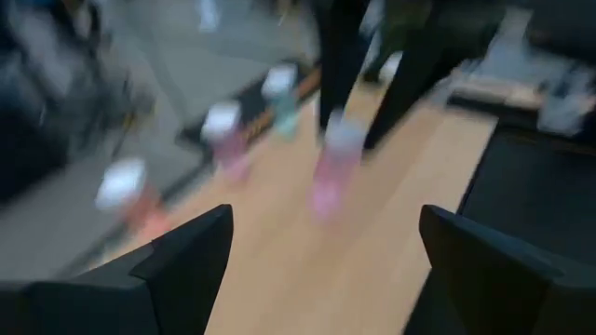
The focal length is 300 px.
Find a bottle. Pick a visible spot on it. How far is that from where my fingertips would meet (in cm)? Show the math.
Where the fingertips would meet: at (328, 223), depth ≈ 11.0 cm
Bottle: at (277, 85), depth ≈ 28.2 cm
Ahead = object depth - fingertip depth = 28.2 - 11.0 = 17.2 cm
Right of the fingertips ≈ -3.1 cm
Down from the fingertips ≈ -9.9 cm
Total distance = √(ahead² + right² + down²) = √(17.2² + (-3.1)² + (-9.9)²) = 20.1 cm
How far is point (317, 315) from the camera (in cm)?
17.9
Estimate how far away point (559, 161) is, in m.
0.45
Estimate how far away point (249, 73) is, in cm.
288.0
